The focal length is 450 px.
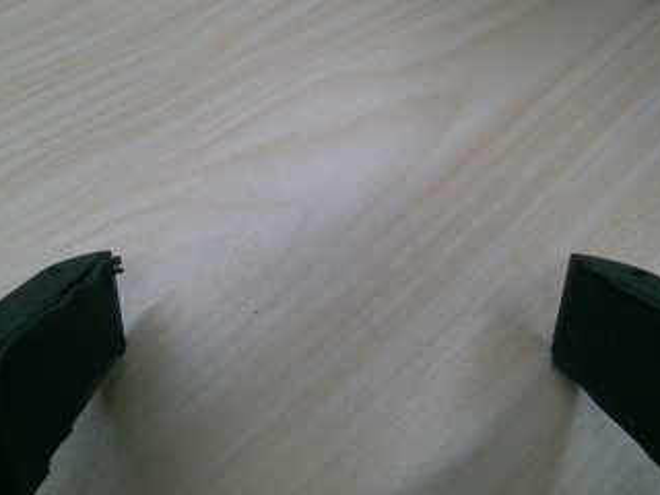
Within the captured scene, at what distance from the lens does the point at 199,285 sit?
4.02 inches

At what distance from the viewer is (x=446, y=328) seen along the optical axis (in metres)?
0.101

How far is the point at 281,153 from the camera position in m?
0.119

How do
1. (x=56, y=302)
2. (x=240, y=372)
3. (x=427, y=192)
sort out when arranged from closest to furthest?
(x=56, y=302), (x=240, y=372), (x=427, y=192)

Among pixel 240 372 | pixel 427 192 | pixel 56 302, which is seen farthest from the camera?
pixel 427 192

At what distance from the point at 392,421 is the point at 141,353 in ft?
0.181

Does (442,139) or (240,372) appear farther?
(442,139)

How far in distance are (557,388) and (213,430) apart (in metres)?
0.072

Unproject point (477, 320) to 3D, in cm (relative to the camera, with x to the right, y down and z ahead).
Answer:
(3.3, 1.6, 10.3)

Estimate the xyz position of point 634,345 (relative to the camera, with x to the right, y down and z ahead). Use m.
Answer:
(0.046, 0.015, 0.071)

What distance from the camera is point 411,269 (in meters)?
0.107

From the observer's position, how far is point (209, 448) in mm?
88

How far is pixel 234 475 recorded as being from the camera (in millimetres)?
86

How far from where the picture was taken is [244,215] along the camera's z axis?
11.1cm

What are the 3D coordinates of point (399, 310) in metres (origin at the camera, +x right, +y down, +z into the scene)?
(0.015, 0.014, 0.102)

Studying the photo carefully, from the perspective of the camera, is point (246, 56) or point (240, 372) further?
point (246, 56)

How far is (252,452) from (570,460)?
6.3 cm

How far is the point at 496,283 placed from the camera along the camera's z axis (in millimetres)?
107

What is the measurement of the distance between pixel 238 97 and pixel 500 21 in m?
0.087

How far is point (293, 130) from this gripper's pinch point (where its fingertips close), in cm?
4.2

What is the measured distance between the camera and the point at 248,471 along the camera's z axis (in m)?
0.087

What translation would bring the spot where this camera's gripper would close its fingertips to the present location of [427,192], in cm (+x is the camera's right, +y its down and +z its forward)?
(2.3, -2.2, 0.3)

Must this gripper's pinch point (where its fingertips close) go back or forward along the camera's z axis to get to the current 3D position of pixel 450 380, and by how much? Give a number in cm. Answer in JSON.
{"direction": "back", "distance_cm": 1.7}

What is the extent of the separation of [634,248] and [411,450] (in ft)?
0.241

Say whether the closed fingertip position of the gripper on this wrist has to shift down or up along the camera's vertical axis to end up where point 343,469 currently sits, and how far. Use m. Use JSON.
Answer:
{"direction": "down", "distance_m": 0.036}

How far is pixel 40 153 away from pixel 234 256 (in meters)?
0.063

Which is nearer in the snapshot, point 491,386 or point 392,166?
point 491,386
